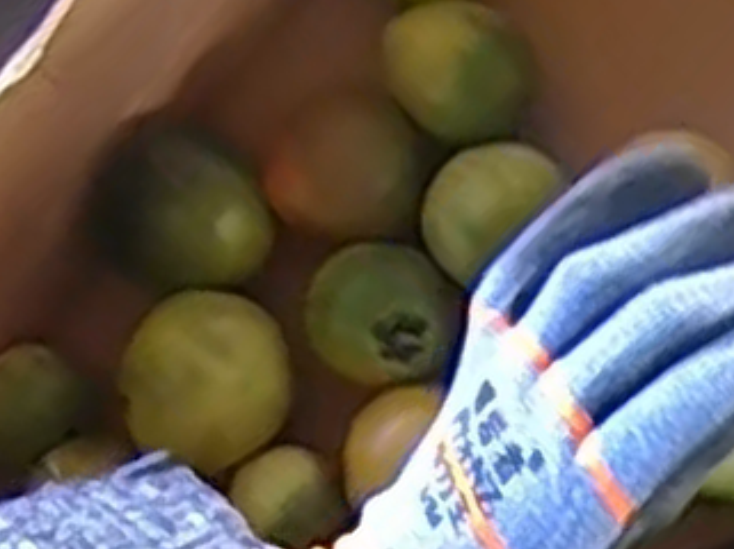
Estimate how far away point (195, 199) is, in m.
0.45
